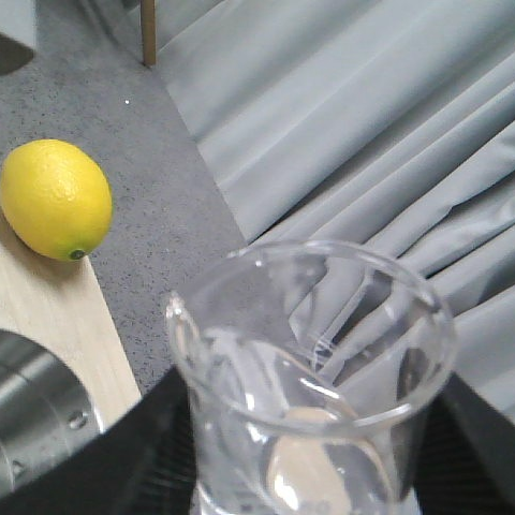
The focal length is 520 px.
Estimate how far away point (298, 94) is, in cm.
77.6
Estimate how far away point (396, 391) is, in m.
0.106
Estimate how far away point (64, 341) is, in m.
0.326
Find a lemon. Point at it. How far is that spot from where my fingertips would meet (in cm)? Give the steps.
Where the fingertips would meet: at (313, 389), depth ≈ 11.7 cm
Lemon: at (55, 193), depth ≈ 31.7 cm
Forward = object depth − fingertip depth = 31.7 − 11.7 = 20.0 cm
Right of the fingertips ≈ -15.4 cm
Down from the fingertips ≈ -6.3 cm
Total distance = √(forward² + right² + down²) = √(20.0² + (-15.4)² + (-6.3)²) = 26.0 cm
